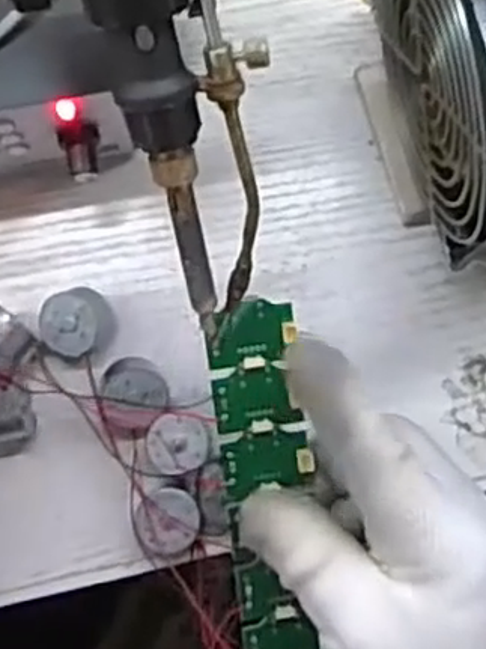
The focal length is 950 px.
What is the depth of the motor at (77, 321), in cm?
35.8
